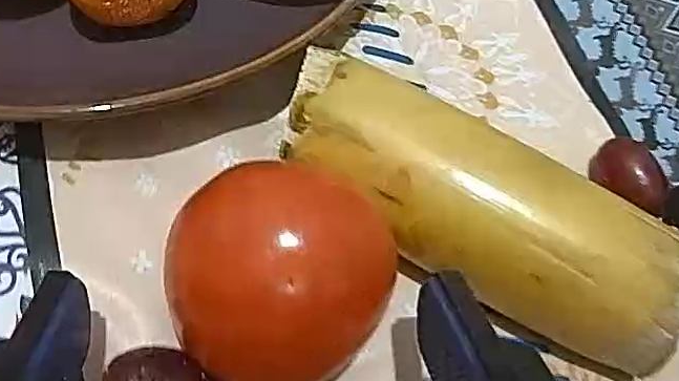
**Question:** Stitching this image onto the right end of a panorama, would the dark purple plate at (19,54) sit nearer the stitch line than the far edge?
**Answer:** yes

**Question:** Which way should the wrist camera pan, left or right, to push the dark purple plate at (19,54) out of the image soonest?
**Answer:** right

